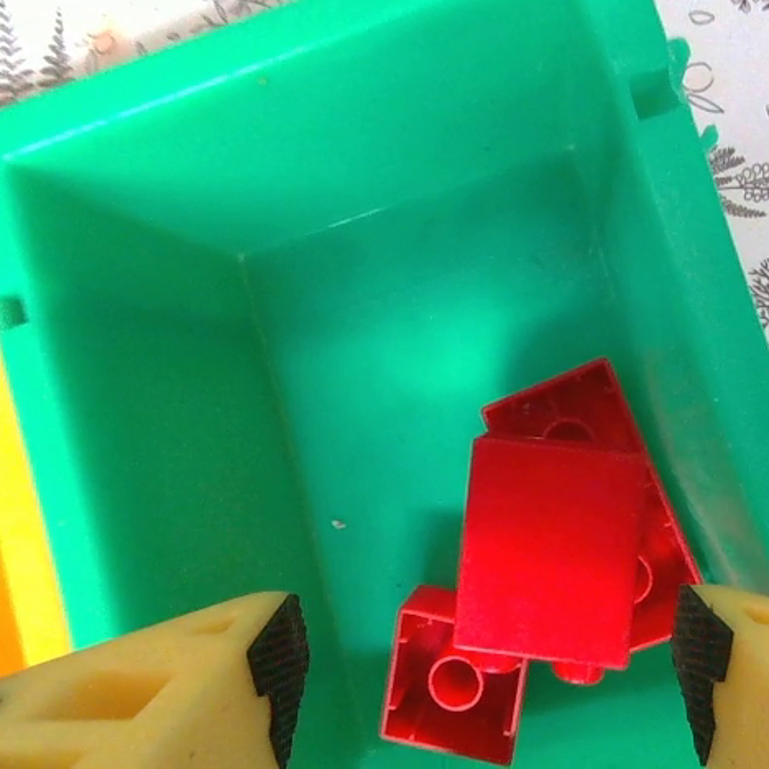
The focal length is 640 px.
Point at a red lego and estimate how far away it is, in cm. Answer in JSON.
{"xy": [452, 702], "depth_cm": 14.9}
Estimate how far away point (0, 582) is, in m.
0.194
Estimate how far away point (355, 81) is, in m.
0.113
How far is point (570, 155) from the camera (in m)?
0.168
